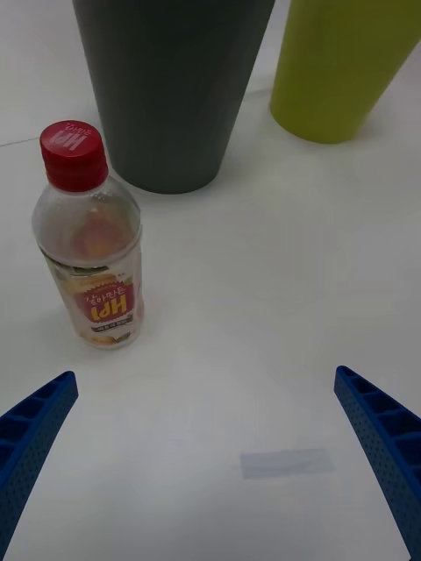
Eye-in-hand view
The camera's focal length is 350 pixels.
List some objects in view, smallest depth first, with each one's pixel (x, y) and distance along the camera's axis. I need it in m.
1. plastic bottle: [87, 226]; 0.197 m
2. dark gray bin: [170, 78]; 0.309 m
3. yellow-green bin: [337, 59]; 0.443 m

